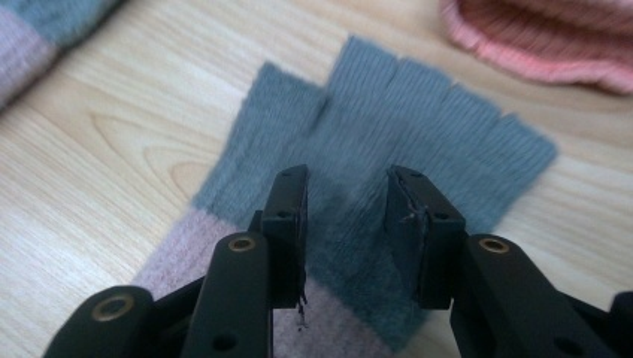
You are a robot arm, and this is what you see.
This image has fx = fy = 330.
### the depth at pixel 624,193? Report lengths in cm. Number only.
13

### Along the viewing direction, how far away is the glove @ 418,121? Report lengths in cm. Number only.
11

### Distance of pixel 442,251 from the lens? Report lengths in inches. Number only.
3

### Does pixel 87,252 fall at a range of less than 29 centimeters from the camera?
yep

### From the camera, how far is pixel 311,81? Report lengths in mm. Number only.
146

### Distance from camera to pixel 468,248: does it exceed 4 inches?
nope

